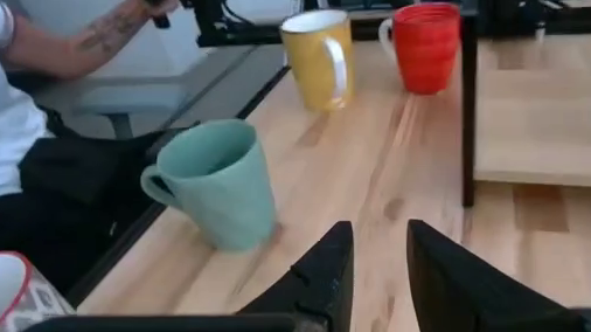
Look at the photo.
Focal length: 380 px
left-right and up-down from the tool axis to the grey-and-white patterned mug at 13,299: Left 20 centimetres; down 9 centimetres
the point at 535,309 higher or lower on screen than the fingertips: Lower
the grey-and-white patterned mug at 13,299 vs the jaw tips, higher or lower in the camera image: Lower
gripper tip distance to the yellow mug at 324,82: 42 centimetres
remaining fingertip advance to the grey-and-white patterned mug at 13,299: 8 centimetres
